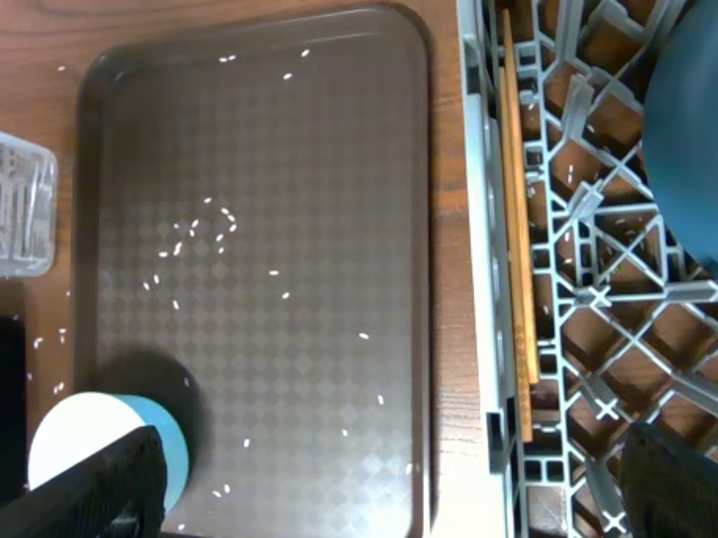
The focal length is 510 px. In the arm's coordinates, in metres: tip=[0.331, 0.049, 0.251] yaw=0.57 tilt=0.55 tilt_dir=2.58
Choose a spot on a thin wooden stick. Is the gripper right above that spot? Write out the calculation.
Thin wooden stick: at (521, 249)
Where the gripper would land: (481, 374)
Gap right in the image ≈ 0.019 m
Gap up in the image ≈ 0.070 m
Image right, in the arm's axes = (cos(yaw), sin(yaw)) = (cos(0.57), sin(0.57)) = (0.842, 0.540)
Image up, in the arm's axes = (-sin(yaw), cos(yaw)) = (-0.540, 0.842)
Move = gap right * image right + gap up * image up = 0.019 * (0.842, 0.540) + 0.070 * (-0.540, 0.842) = (-0.022, 0.069) m
Goal = tip + move = (0.331, 0.049) + (-0.022, 0.069) = (0.309, 0.118) m
Distance to move = sqrt((-0.022)^2 + 0.069^2) = 0.072 m
Lined up (within 0.02 m)? 0.072 >= 0.02, so no
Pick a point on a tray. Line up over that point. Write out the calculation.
Tray: at (252, 172)
Where the gripper would land: (481, 374)
Gap right in the image ≈ -0.183 m
Gap up in the image ≈ 0.139 m
Image right, in the arm's axes = (cos(yaw), sin(yaw)) = (cos(0.57), sin(0.57)) = (0.842, 0.540)
Image up, in the arm's axes = (-sin(yaw), cos(yaw)) = (-0.540, 0.842)
Move = gap right * image right + gap up * image up = -0.183 * (0.842, 0.540) + 0.139 * (-0.540, 0.842) = (-0.229, 0.018) m
Goal = tip + move = (0.331, 0.049) + (-0.229, 0.018) = (0.102, 0.067) m
Distance to move = sqrt((-0.229)^2 + 0.018^2) = 0.230 m
Lined up before the move (within 0.02 m)? 0.230 >= 0.02, so no
